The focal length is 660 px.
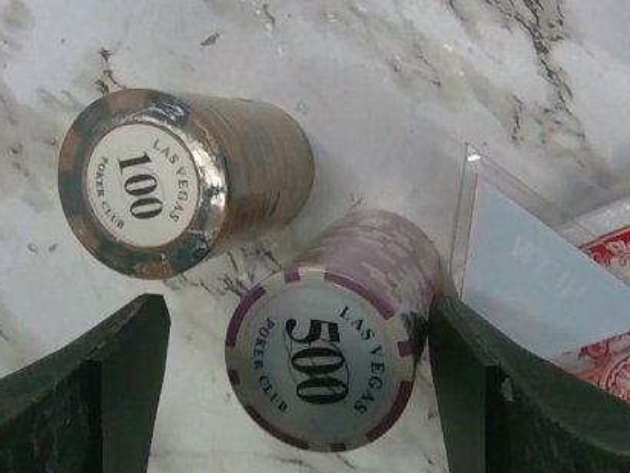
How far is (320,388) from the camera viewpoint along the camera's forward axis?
13.4cm

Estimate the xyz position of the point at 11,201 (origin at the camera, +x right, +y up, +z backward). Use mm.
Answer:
(-103, 12, -226)

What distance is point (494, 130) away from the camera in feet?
0.596

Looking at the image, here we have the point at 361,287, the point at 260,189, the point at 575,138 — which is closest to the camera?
the point at 361,287

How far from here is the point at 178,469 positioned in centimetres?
22.9

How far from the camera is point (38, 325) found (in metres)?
0.233

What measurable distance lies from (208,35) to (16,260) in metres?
0.104

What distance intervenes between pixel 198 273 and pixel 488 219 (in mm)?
96

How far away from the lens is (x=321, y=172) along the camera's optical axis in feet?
0.644

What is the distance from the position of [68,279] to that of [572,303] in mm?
161

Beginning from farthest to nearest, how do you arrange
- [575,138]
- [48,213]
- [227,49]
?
[48,213]
[227,49]
[575,138]

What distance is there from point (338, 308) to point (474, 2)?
98 millimetres

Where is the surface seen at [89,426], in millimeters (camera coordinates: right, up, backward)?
(-34, -28, -99)

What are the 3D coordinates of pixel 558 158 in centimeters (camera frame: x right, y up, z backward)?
(6.6, 2.1, -17.8)

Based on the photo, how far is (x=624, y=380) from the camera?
0.532 feet

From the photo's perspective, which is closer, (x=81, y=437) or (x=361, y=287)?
(x=81, y=437)

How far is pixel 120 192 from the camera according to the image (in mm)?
139

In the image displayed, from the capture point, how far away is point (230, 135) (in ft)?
0.458

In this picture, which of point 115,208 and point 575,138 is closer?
point 115,208

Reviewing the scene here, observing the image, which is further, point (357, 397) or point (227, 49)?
point (227, 49)

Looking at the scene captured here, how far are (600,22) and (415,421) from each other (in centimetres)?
12.5

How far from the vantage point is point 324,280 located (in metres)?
0.130

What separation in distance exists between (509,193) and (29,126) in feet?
0.507
